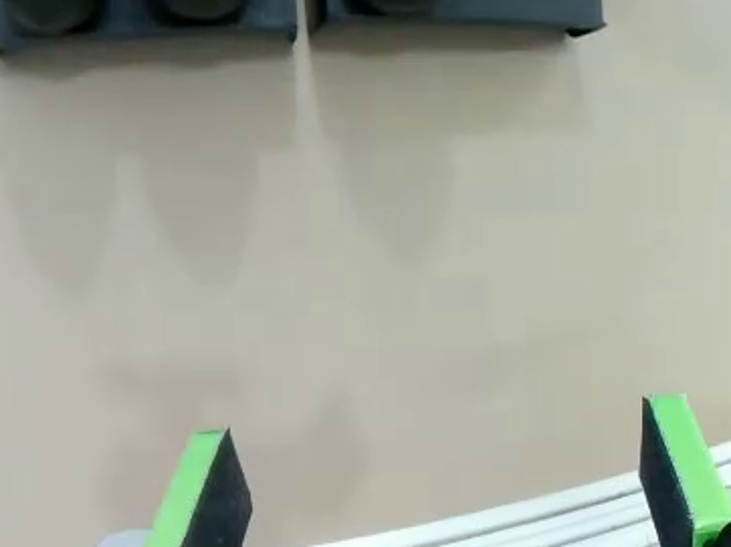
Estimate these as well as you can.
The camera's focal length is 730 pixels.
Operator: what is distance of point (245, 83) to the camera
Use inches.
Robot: About 20.2 inches.
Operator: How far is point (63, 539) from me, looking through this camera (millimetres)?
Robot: Looks like 442 millimetres.
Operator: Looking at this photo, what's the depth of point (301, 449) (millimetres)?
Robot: Roughly 482 millimetres from the viewpoint.
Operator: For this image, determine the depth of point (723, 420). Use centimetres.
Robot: It's about 54.6 centimetres away.
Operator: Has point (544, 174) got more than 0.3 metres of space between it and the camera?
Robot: yes
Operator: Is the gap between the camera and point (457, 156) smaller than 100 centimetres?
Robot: yes
